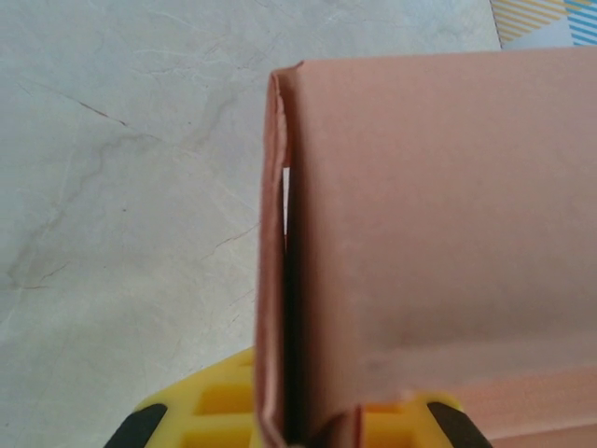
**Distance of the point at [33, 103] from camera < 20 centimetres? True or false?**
True.

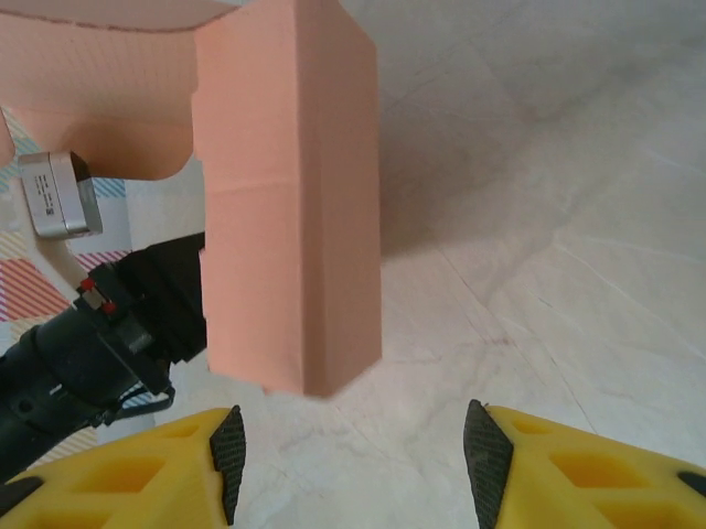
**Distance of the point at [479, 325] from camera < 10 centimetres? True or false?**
False.

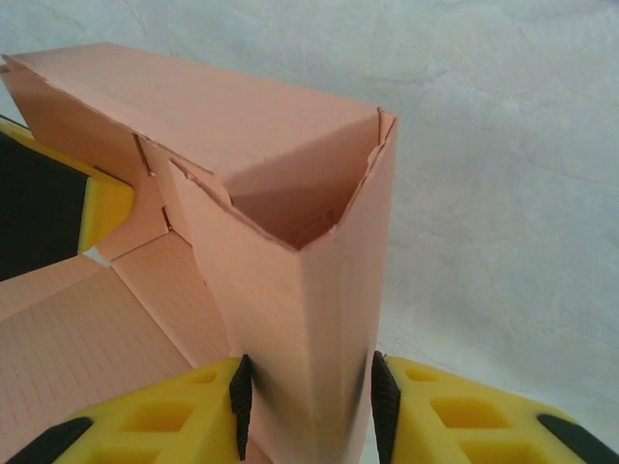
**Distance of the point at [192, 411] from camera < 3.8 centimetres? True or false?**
False.

